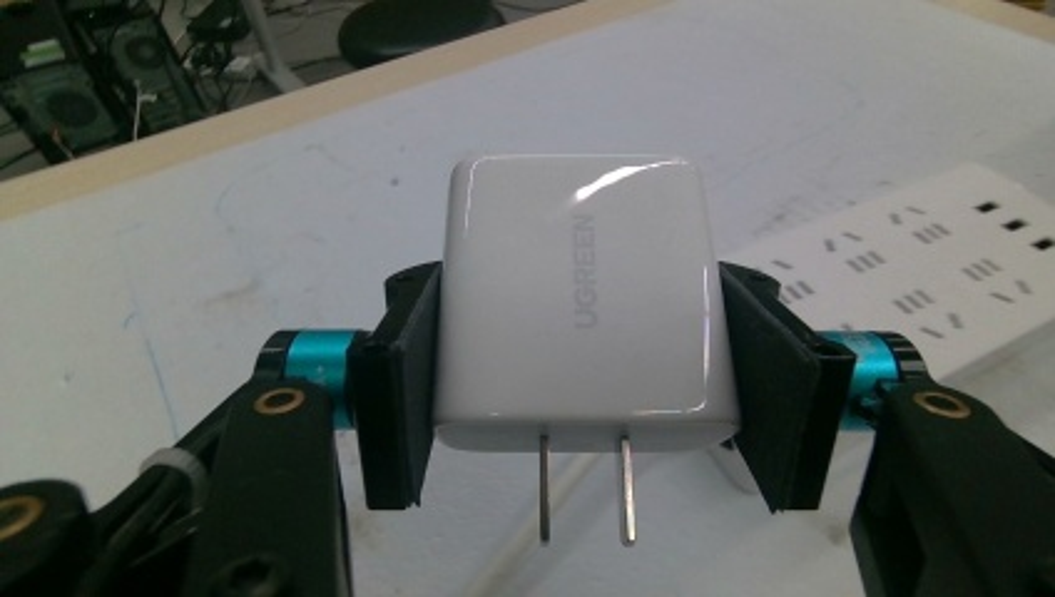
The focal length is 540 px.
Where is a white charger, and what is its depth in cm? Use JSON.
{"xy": [588, 364], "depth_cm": 8.9}
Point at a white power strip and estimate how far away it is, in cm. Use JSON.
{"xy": [924, 267], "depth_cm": 23.4}
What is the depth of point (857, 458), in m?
0.208
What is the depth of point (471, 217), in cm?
10.4
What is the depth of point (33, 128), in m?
1.122
